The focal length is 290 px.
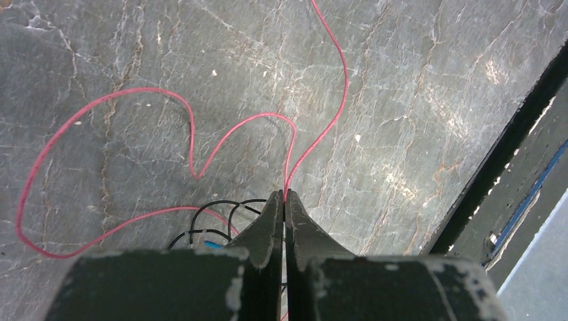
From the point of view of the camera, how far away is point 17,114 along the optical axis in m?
0.12

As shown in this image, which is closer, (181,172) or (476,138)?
(181,172)

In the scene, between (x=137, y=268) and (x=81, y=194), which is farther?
(x=81, y=194)

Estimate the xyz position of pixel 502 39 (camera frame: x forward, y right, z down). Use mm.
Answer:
(216, 162, -92)

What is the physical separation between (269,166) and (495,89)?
19.7cm

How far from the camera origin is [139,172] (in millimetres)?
139

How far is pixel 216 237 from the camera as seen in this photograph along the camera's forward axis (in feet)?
0.54

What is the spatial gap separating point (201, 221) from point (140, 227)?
3.0 cm

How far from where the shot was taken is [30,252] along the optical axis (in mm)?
129

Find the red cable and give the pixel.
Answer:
(191, 154)

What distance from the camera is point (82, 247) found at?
138 mm

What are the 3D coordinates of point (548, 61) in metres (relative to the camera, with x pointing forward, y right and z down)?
(0.247, 0.224, -0.086)

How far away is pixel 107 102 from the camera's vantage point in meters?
0.13

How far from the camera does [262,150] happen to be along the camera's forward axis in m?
0.16

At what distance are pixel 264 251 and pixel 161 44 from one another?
0.11m

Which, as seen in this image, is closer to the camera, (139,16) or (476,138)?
(139,16)

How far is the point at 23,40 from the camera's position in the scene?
0.11m

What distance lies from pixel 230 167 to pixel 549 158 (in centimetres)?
32.3
